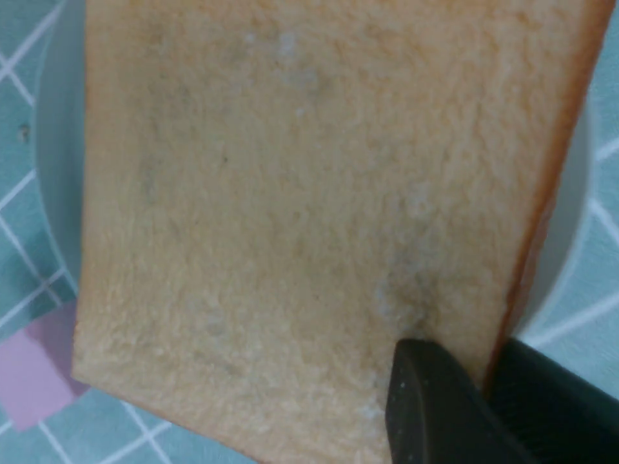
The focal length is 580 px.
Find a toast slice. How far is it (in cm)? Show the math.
Location: (293, 212)
Endpoints: (82, 232), (537, 232)
Apparent span = 537 - 82 = 455 px
Physical span: about 10.3 cm
Distance from the camera = focal length * physical span / apparent span = 580 * 10.3 / 455 = 13.1 cm
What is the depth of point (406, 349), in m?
0.109
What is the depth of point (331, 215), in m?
0.124
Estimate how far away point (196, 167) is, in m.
0.134
